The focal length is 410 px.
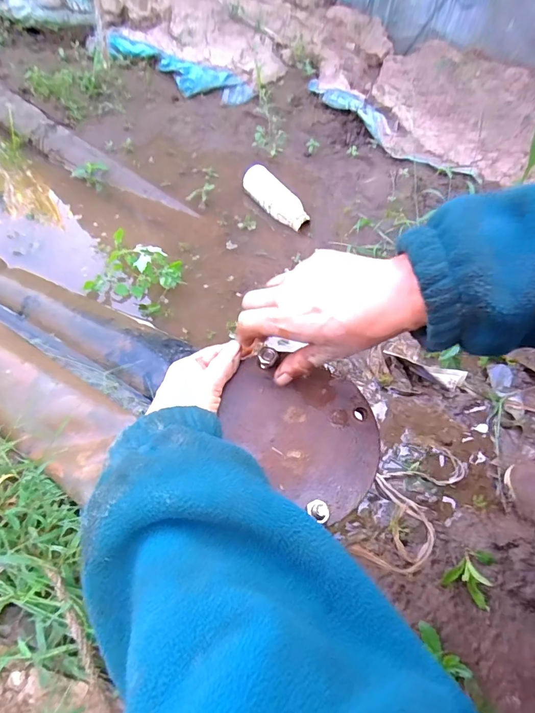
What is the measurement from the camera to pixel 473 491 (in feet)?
1.893

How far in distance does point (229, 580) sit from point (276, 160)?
111.3 centimetres

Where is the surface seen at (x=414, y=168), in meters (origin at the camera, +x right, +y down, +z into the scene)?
(0.380, -0.486, 1.046)

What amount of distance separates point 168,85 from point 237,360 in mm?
1245

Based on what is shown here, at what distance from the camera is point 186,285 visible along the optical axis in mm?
804

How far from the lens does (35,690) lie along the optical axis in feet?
1.354

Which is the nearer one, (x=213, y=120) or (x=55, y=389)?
(x=55, y=389)

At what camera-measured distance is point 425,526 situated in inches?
20.87

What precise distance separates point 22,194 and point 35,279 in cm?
29.4

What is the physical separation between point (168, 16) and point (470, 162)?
3.548ft

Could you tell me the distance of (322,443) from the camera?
0.325 m

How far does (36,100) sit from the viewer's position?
1082 mm

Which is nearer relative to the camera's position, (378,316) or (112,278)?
(378,316)

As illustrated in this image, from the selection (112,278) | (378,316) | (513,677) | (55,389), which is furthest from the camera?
(112,278)

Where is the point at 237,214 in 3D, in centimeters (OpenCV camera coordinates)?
(-7.0, -33.5, 95.6)

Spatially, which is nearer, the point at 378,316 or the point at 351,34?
the point at 378,316

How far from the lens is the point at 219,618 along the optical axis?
0.173 m

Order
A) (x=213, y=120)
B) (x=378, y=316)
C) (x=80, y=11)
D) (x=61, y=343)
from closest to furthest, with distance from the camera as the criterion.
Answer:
(x=378, y=316) < (x=61, y=343) < (x=213, y=120) < (x=80, y=11)

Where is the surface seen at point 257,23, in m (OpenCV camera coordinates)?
(-0.033, -1.098, 1.337)

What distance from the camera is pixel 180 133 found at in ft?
3.846

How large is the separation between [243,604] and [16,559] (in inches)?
13.99

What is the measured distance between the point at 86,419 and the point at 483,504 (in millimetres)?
581

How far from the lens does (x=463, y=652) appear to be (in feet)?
1.474
